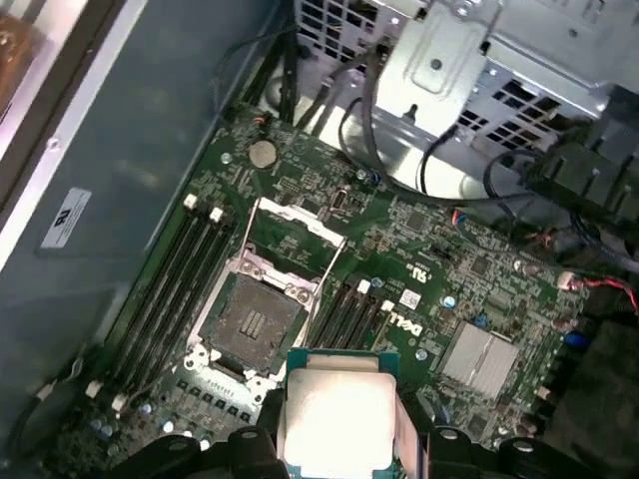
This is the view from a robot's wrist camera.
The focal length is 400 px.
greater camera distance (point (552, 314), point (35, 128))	point (552, 314)
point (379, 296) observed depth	10.9 inches
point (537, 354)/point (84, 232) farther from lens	point (537, 354)
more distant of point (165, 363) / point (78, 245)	point (165, 363)
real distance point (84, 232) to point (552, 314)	12.5 inches
